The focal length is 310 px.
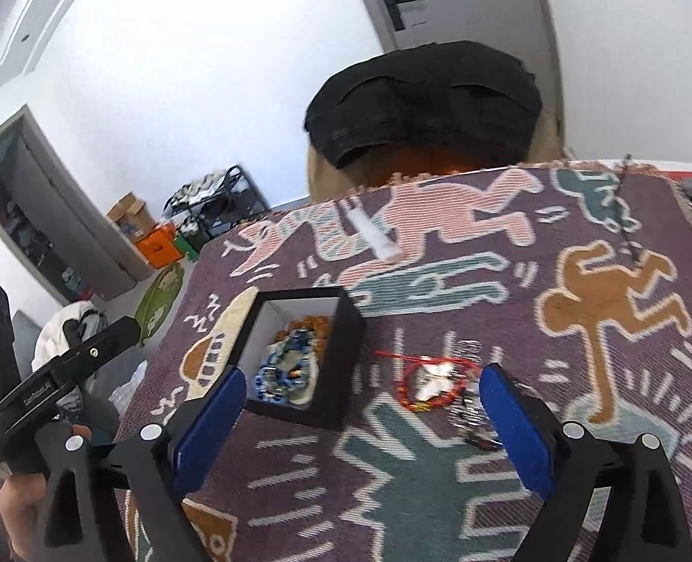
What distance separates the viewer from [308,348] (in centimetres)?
29.4

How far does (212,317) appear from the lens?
42.1 cm

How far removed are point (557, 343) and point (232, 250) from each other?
1.595 ft

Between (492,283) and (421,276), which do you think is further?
(421,276)

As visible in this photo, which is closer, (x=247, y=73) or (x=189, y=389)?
(x=189, y=389)

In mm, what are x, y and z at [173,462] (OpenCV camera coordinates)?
(-46, 48, 63)

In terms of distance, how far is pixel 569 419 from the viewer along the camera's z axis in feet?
0.582

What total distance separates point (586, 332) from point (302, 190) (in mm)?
1891

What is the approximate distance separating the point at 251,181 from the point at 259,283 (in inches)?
65.37

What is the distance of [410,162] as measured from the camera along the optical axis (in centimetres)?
57.6

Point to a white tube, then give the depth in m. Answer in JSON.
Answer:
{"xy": [374, 236], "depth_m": 0.387}

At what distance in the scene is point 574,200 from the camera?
0.298 metres

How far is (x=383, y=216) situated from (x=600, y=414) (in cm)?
34.4

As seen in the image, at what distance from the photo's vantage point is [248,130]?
5.272 feet

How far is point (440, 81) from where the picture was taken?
47.5 centimetres

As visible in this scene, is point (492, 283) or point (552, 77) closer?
point (492, 283)

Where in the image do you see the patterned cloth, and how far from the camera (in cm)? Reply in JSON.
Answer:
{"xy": [411, 514], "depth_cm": 17.9}

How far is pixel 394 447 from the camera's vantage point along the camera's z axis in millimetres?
222

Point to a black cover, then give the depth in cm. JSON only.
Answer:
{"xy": [427, 100], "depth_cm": 49.9}

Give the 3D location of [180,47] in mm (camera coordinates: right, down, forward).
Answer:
(-949, -1297, 1178)

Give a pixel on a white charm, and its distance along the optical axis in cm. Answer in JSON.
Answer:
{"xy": [431, 382], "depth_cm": 24.2}
